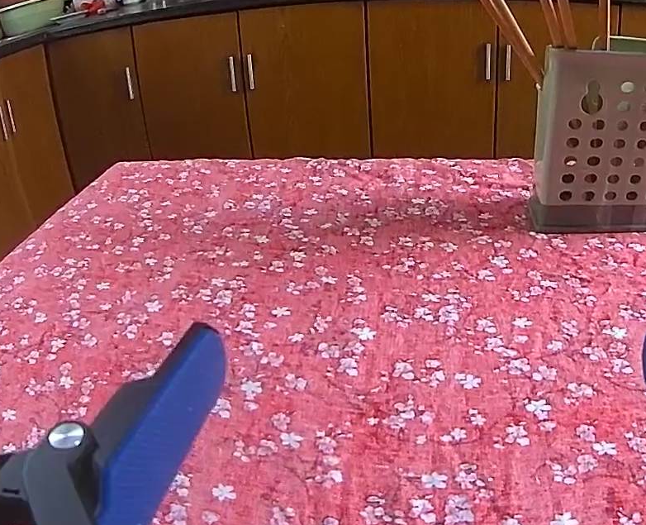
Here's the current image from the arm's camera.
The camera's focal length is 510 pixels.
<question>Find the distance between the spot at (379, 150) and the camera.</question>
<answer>155.7cm.</answer>
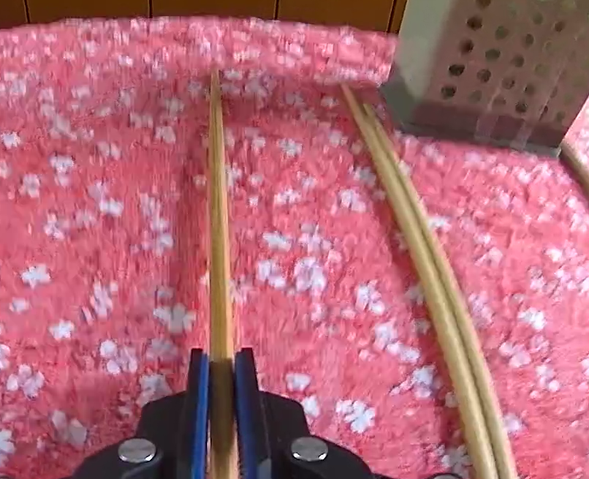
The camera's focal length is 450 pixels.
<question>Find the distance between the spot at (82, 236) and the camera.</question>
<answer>16.5cm.</answer>
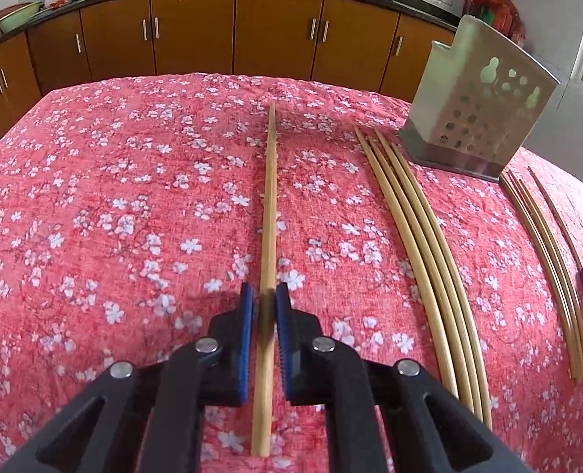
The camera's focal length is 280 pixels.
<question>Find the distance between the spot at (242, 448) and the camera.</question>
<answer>9.0cm.</answer>
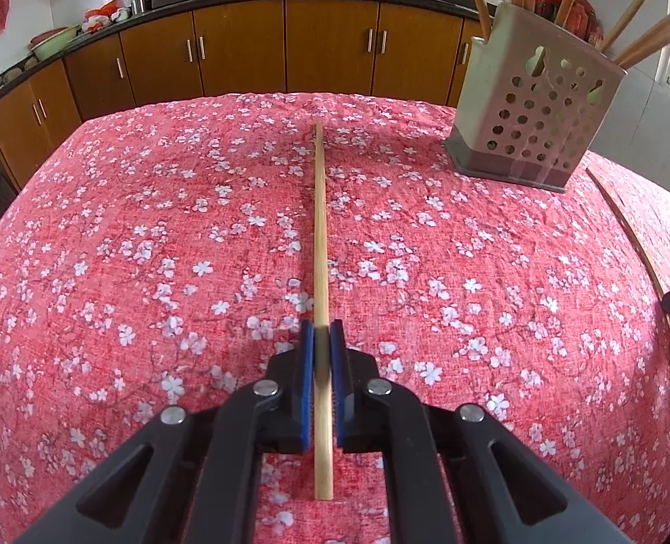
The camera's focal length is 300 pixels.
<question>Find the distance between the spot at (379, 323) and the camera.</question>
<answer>14.1cm.</answer>
